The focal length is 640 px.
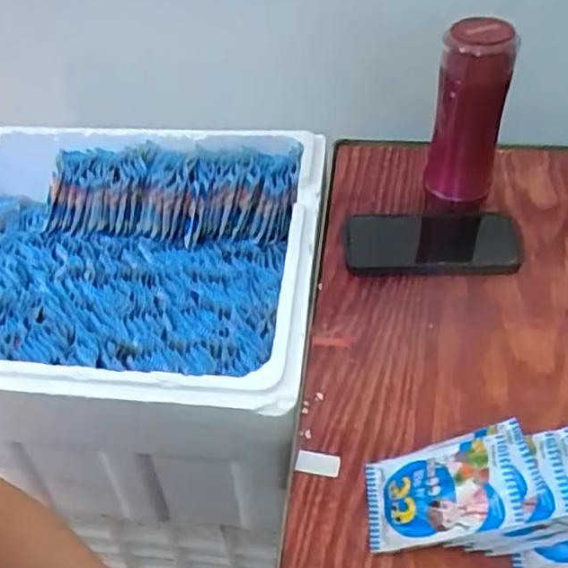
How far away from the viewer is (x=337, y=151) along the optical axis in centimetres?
78.2

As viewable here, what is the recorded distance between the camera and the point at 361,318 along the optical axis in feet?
1.965

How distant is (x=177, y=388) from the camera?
0.524m

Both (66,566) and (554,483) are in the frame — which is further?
(554,483)

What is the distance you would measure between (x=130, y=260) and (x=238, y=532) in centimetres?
36.2

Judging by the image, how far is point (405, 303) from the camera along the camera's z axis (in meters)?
0.609

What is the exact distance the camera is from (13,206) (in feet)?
2.920

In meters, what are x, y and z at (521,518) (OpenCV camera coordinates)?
(0.152, 0.150, 0.420)

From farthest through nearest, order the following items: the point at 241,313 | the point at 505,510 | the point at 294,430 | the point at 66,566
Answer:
the point at 241,313
the point at 294,430
the point at 505,510
the point at 66,566

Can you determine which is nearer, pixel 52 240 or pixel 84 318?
pixel 84 318

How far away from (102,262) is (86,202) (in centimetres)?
8.1

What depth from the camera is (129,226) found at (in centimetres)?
84.2

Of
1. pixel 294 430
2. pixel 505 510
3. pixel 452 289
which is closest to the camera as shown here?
pixel 505 510

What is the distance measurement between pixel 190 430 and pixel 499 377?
26.1 centimetres

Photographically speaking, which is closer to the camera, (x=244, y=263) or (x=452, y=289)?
(x=452, y=289)

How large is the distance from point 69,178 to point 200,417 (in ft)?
1.436

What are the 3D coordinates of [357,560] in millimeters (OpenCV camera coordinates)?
(50, 189, 444)

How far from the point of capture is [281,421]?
52.4cm

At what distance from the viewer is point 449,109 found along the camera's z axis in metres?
0.660

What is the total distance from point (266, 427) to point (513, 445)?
0.189 metres

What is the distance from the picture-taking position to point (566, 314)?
584 millimetres

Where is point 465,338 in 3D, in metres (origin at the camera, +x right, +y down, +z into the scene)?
(0.159, 0.048, 0.569)

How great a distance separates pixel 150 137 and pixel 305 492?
1.703 ft
